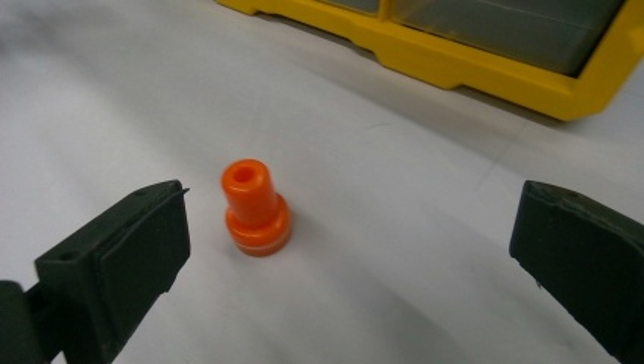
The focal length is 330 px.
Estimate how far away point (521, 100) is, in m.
0.181
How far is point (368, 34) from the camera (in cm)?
22.1
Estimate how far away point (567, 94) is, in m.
0.164
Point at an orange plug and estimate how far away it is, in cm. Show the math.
Location: (258, 214)
Edge pixels: (226, 221), (278, 195)
Size in the image = sqrt((278 - 226)^2 + (221 - 195)^2) = 58 px
Actual size ≈ 2.3 cm
Distance = focal length * actual size / size in the image = 330 * 2.3 / 58 = 13.1 cm
